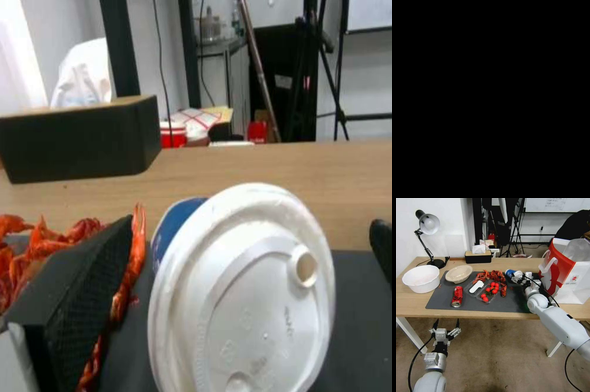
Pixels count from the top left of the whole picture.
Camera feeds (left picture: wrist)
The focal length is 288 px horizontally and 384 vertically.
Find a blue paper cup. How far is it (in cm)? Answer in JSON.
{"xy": [240, 300], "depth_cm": 12.1}
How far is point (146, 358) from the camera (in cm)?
18.1
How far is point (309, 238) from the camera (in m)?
0.130
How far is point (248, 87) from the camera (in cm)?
236.7
